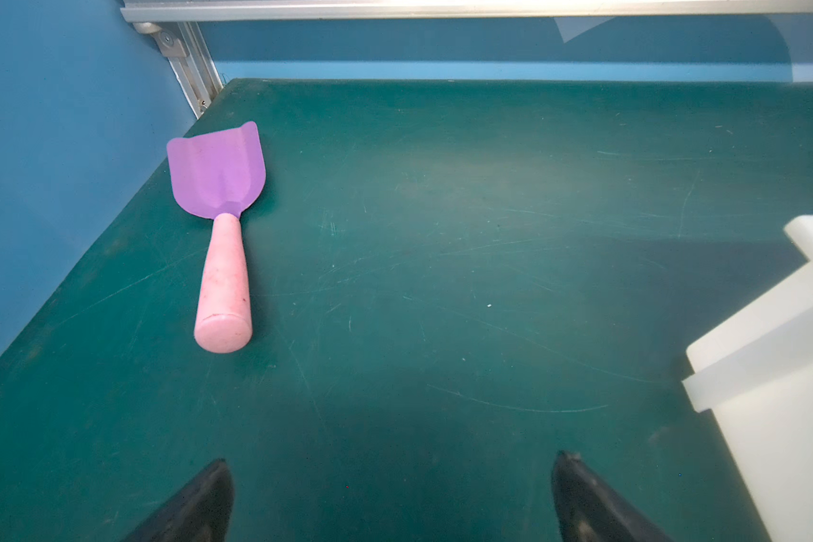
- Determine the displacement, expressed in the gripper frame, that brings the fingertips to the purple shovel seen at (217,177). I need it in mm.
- The gripper-frame move from the fingertips to the purple shovel seen at (217,177) is 120 millimeters left, 44 millimeters up and 173 millimeters forward.
